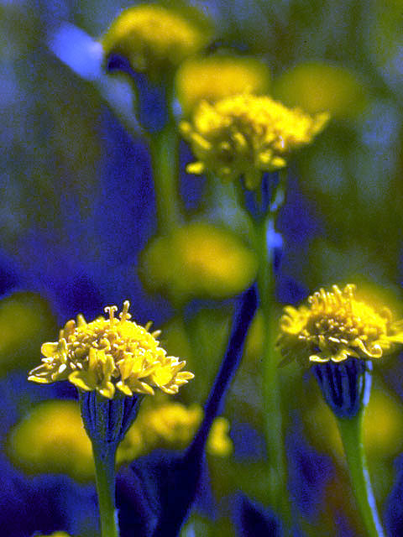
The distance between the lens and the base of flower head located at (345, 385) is eleven centimetres.
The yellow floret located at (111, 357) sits eleven centimetres from the camera.
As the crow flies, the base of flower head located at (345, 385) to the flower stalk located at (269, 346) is one centimetre.
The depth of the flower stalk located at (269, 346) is twelve centimetres.
